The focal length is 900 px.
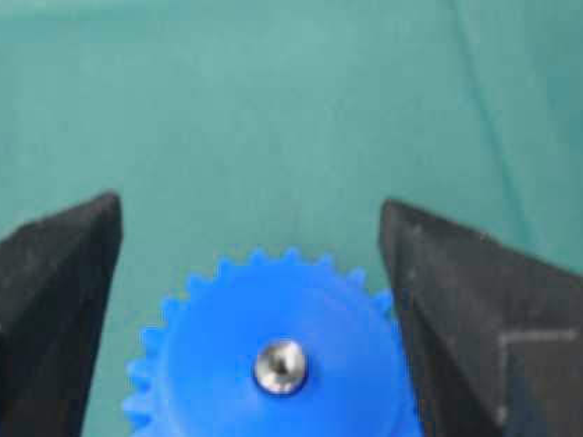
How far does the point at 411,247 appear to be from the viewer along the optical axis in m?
0.136

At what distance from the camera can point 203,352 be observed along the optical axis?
219 millimetres

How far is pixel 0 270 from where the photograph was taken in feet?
0.358

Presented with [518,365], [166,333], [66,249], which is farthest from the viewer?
[166,333]

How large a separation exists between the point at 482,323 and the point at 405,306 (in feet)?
0.113

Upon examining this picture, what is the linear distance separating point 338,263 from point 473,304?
168 millimetres

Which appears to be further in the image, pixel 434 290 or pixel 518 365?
pixel 434 290

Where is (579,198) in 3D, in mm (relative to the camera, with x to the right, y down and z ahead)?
(91, -6, 289)

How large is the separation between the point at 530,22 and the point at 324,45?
0.073 metres

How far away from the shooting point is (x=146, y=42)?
1.042 ft

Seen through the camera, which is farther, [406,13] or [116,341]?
[406,13]

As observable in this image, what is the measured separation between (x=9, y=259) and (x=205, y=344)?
0.111m

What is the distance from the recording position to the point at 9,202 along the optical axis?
0.288m

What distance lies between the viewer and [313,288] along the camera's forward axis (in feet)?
0.744

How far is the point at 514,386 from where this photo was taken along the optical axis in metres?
0.099

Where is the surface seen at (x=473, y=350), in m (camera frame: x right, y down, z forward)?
(0.022, 0.016, 0.112)

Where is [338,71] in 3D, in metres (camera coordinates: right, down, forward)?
(0.016, -0.051, 0.312)

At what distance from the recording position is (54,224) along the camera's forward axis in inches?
5.03

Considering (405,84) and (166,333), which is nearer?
(166,333)

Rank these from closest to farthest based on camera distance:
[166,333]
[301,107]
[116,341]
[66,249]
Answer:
1. [66,249]
2. [166,333]
3. [116,341]
4. [301,107]

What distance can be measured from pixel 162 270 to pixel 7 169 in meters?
0.065

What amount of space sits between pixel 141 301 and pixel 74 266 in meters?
0.154

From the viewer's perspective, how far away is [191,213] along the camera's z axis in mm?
286
